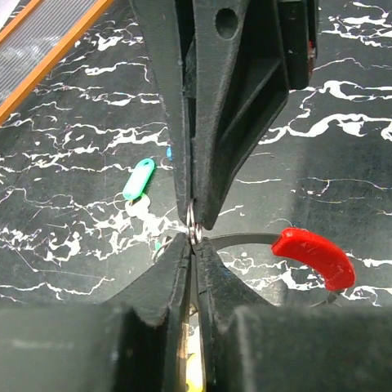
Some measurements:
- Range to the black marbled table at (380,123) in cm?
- 28.9 centimetres.
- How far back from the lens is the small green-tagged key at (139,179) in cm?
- 35.0 centimetres.
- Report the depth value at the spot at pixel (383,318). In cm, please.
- 3.2 centimetres.
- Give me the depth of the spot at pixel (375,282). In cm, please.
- 23.7 centimetres.
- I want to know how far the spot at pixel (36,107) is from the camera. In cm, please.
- 48.6 centimetres.
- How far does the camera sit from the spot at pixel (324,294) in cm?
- 24.5 centimetres.
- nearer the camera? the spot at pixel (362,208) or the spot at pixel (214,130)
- The spot at pixel (214,130).
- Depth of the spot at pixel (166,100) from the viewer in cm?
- 13.6 centimetres.
